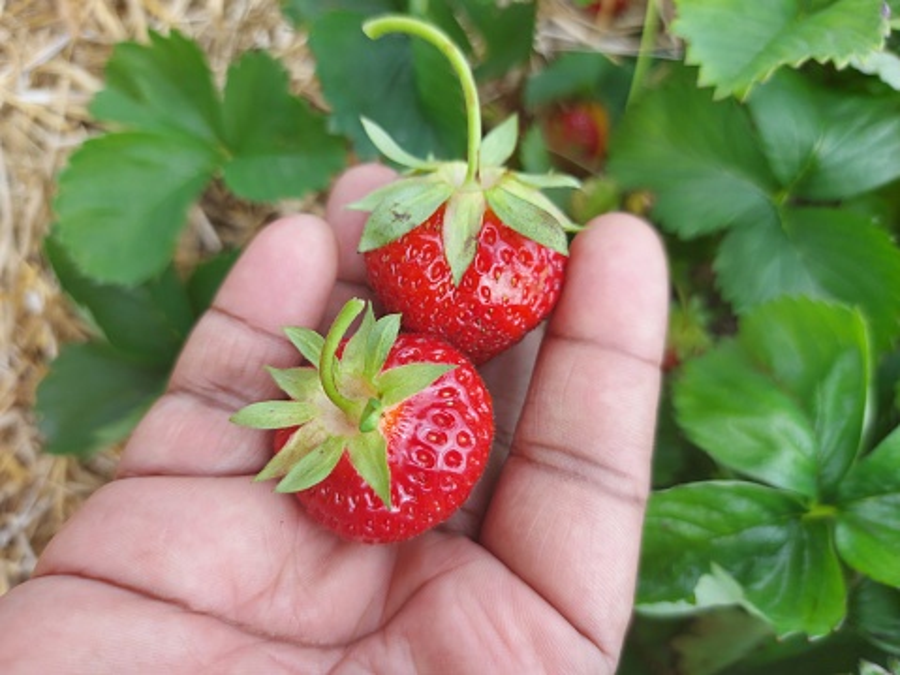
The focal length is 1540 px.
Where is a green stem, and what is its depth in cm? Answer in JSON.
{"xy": [455, 64], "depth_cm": 26.2}
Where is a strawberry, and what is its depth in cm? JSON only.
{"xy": [463, 232], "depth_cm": 26.3}
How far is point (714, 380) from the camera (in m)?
0.282
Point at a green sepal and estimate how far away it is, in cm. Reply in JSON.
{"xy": [463, 230], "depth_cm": 26.3}
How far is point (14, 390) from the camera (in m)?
0.335
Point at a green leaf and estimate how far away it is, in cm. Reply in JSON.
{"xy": [744, 553], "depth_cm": 28.0}
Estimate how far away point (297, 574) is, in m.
0.270
